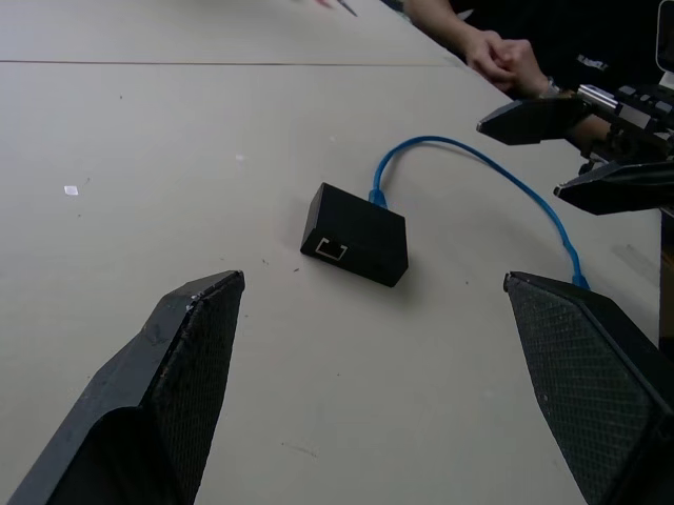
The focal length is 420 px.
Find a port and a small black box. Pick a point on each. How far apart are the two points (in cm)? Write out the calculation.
Port: pixel (331, 249), depth ≈ 21.4 cm
Small black box: pixel (352, 234), depth ≈ 21.5 cm
Gap across the image ≈ 1.4 cm
Depth gap = 21.5 - 21.4 = 0.1 cm
Straight-line distance = sqrt(gap across the image^2 + depth gap^2) = sqrt(1.4^2 + 0.1^2) = 1.4 cm
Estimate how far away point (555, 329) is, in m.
0.081
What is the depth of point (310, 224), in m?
0.218
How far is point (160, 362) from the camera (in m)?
0.063
